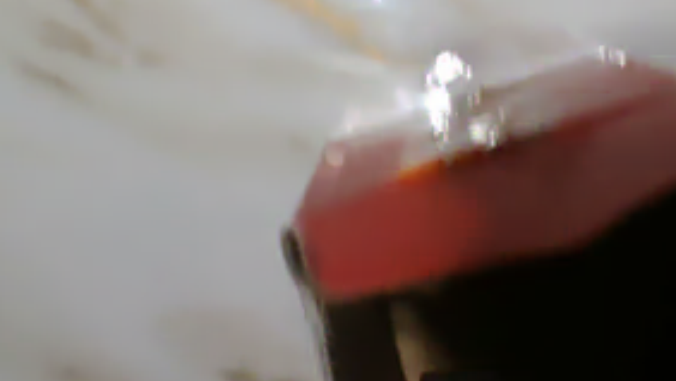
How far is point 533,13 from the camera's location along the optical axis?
0.426 meters

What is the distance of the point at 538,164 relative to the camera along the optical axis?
0.847 feet

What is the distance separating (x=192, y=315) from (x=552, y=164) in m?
0.238

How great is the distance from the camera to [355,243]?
0.248 metres

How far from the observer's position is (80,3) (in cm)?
43.5

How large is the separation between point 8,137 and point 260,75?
0.110m

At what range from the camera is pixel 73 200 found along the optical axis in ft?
1.480

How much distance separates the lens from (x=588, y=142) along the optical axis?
0.259m

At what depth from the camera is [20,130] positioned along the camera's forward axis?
1.465ft

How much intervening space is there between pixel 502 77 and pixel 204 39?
120 millimetres

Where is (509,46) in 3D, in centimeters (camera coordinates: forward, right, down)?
(42.9, 6.7, -5.7)

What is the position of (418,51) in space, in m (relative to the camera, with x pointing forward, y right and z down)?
(0.431, 0.032, -0.055)

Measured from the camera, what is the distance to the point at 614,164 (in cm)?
24.4

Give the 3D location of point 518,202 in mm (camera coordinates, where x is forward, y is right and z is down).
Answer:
(246, 41, 3)

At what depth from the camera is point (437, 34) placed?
0.429m
